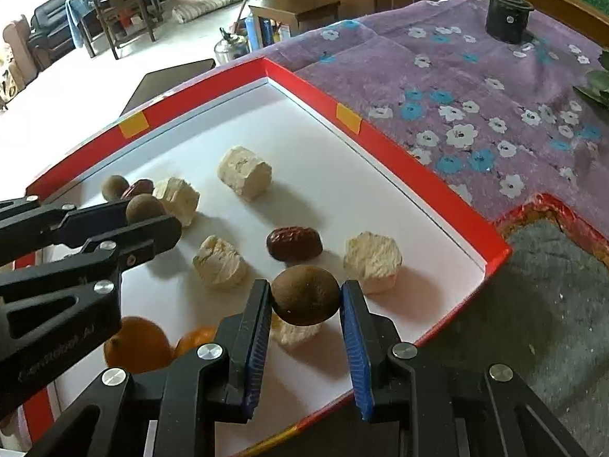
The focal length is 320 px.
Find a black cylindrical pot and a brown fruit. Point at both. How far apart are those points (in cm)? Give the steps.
Black cylindrical pot: at (508, 12), depth ≈ 29.1 cm
Brown fruit: at (306, 294), depth ≈ 10.9 cm
Gap across the image ≈ 39.2 cm
Depth gap = 29.1 - 10.9 = 18.2 cm
Total distance = √(gap across the image² + depth gap²) = √(39.2² + 18.2²) = 43.2 cm
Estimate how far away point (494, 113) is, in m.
0.237
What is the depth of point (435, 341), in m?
0.137
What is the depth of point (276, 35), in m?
1.680
